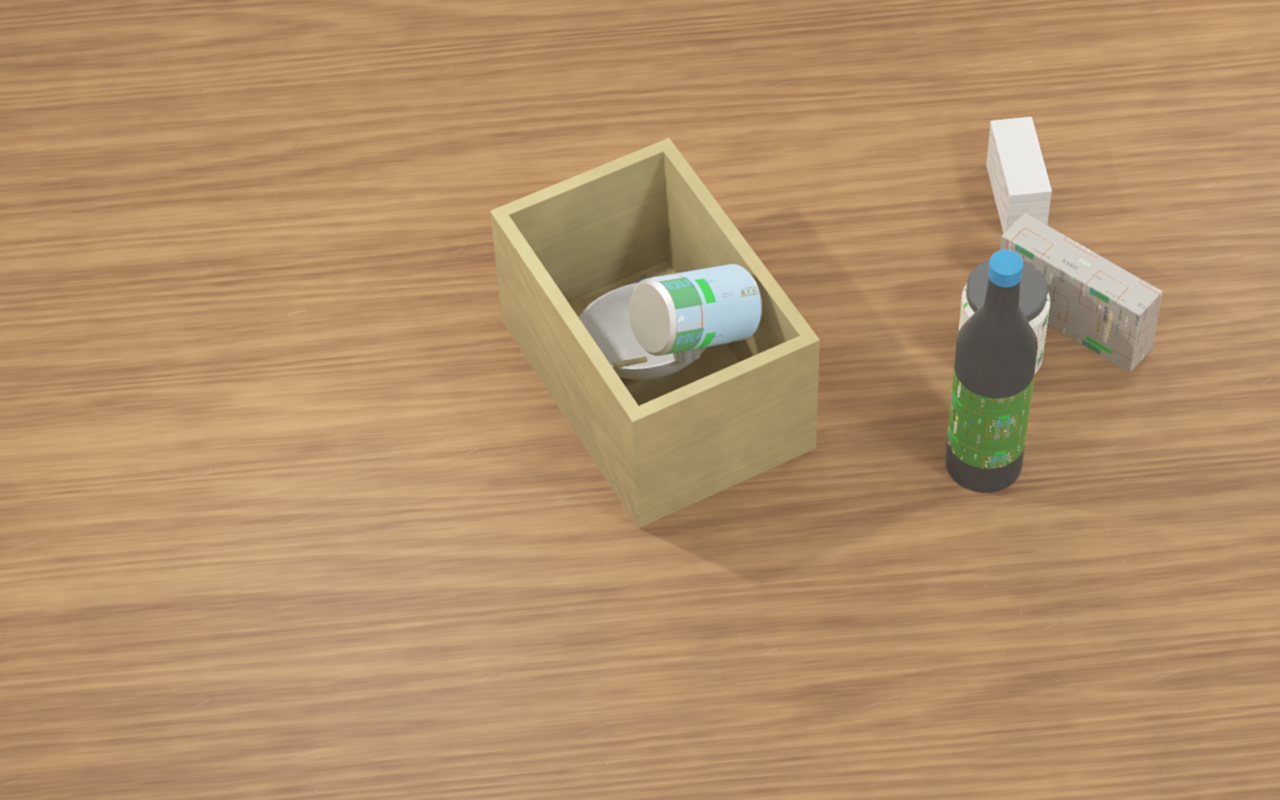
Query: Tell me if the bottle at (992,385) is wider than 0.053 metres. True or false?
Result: True.
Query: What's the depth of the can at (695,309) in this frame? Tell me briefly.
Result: The z-distance from the camera to the can at (695,309) is 2.63 metres.
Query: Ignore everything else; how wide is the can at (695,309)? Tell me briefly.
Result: Measured across, the can at (695,309) comes to 0.07 metres.
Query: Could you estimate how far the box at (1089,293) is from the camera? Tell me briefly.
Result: The range from the camera to the box at (1089,293) is 2.79 metres.
